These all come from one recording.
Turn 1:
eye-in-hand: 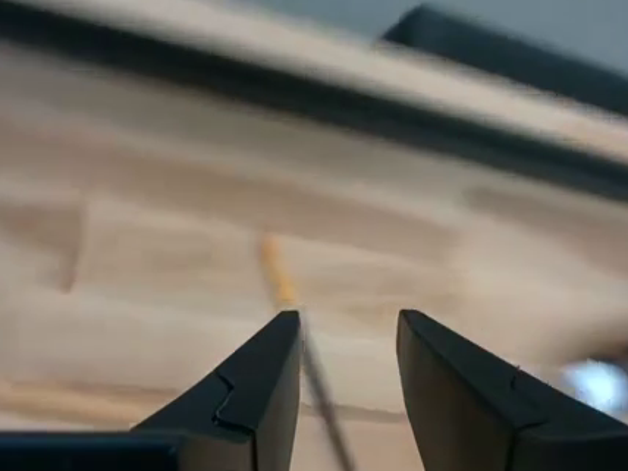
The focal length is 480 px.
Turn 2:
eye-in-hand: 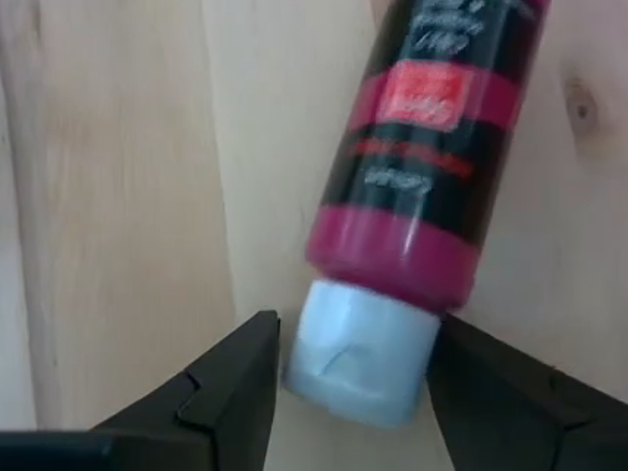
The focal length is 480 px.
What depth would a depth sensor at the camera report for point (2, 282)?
Estimated at 11.4 cm.
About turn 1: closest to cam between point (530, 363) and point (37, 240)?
Point (37, 240) is the nearer one.
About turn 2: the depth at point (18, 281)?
The camera is 11.4 cm from point (18, 281).
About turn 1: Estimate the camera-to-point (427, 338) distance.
The depth is 8.9 cm.
